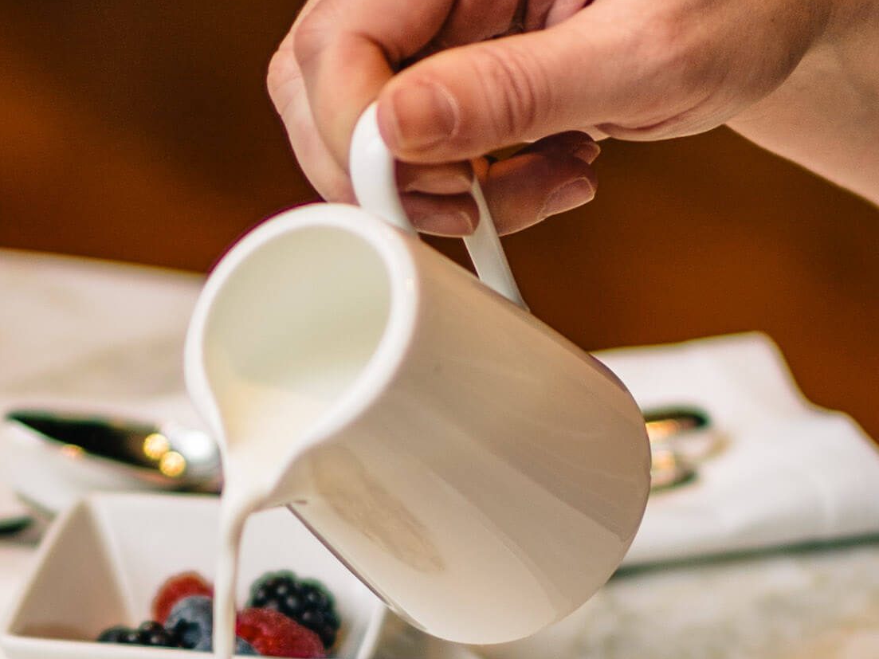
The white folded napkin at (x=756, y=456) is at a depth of 73.0 cm.
